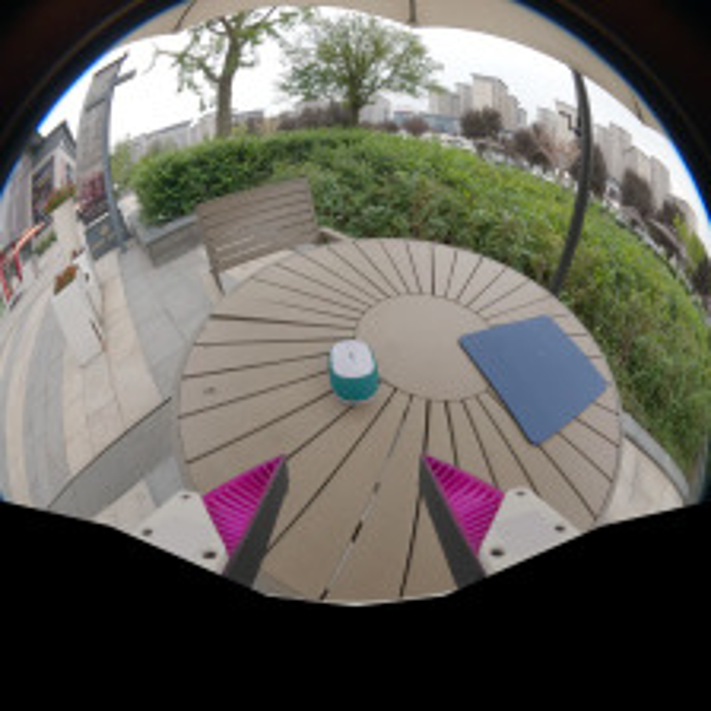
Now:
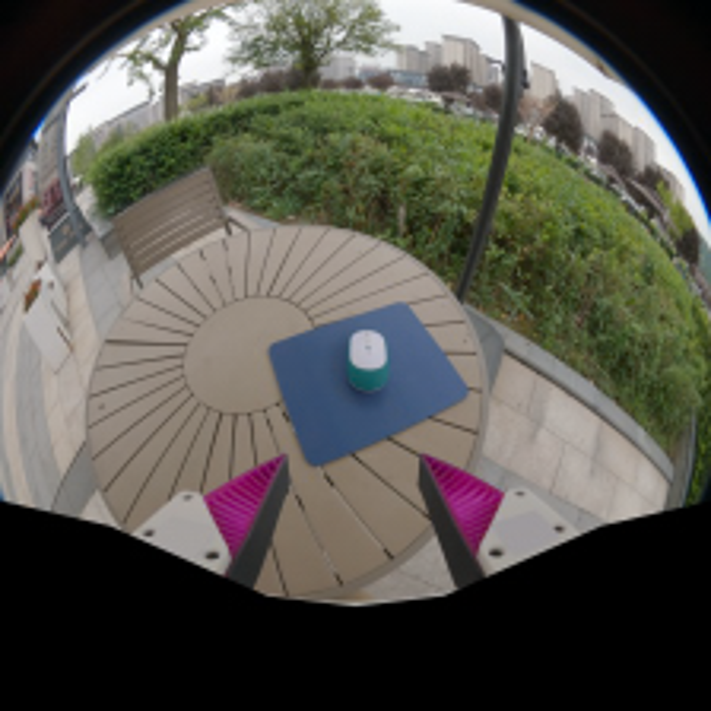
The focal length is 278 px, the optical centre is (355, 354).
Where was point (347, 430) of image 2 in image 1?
[550, 411]
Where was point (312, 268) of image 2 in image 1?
[462, 279]
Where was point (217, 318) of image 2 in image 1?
[383, 308]
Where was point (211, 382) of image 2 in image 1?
[404, 367]
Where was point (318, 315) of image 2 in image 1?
[489, 318]
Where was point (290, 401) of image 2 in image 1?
[499, 387]
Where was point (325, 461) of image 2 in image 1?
[544, 439]
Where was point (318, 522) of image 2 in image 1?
[549, 496]
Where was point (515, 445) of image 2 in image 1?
hidden
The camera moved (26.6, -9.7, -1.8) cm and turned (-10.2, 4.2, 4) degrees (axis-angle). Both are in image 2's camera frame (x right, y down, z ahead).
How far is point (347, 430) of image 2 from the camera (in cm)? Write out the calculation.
Match in image 1: (550, 411)
Lens distortion: too large to triangulate
Estimated depth ≈ 36.2 cm
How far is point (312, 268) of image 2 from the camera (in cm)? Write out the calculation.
Match in image 1: (462, 279)
Lens distortion: too large to triangulate
Estimated depth ≈ 55.4 cm
